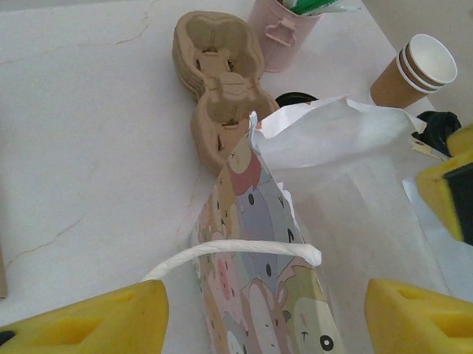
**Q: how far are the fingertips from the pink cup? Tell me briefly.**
About 0.408 metres from the pink cup.

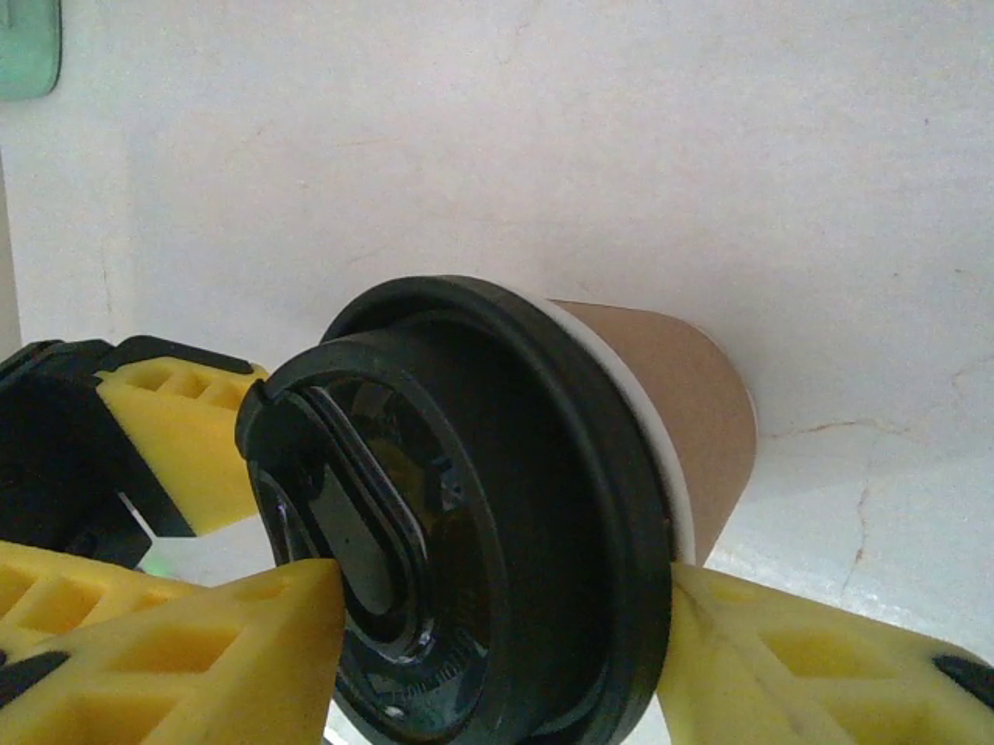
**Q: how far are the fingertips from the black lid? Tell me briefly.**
About 0.027 metres from the black lid.

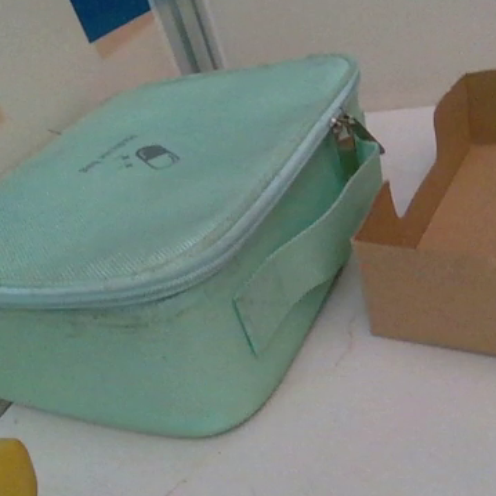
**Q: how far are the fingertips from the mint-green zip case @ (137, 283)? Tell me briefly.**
About 0.130 metres from the mint-green zip case.

